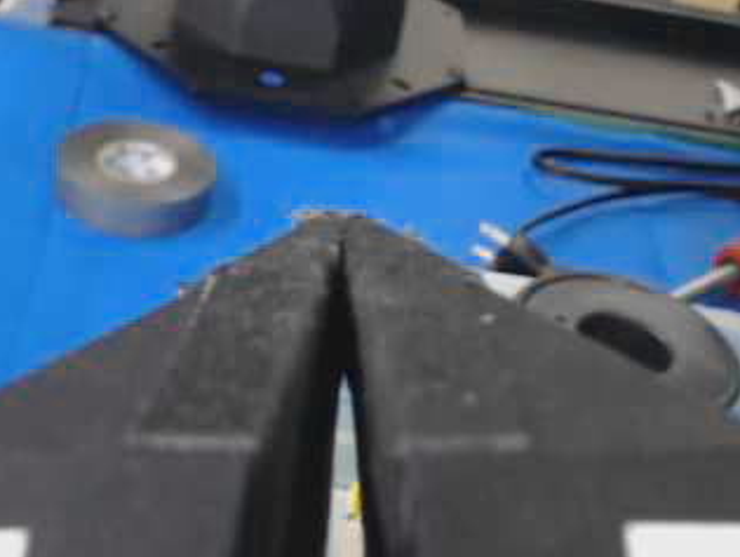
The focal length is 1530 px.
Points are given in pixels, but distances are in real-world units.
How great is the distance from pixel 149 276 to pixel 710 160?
0.977ft

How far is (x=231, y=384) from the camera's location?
10.3cm

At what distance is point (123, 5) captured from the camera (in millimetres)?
825

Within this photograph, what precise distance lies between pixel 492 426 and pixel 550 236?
0.61 metres

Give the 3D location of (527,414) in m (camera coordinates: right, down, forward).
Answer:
(0.010, 0.009, 0.097)

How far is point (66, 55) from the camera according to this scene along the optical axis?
2.634 feet

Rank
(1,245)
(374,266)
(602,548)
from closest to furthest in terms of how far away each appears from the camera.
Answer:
(602,548)
(374,266)
(1,245)

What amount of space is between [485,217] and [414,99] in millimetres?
103

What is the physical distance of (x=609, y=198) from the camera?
724mm

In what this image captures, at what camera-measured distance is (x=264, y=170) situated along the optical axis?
729mm

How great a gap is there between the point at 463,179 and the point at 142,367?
63.6cm

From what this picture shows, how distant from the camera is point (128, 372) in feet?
0.34

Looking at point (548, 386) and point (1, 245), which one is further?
point (1, 245)

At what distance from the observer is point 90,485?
8.5cm

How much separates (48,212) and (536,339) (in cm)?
58.5

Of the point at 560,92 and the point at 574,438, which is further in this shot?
the point at 560,92

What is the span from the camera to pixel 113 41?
2.683 ft

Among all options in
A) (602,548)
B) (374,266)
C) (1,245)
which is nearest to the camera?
(602,548)

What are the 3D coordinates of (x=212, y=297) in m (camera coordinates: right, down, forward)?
(-0.013, 0.001, 0.123)

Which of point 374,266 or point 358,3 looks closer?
point 374,266

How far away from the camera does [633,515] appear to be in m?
0.08

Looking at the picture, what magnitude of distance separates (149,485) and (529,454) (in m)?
0.02

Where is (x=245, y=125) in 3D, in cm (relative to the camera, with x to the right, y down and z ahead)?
(-6.2, -7.7, 76.3)
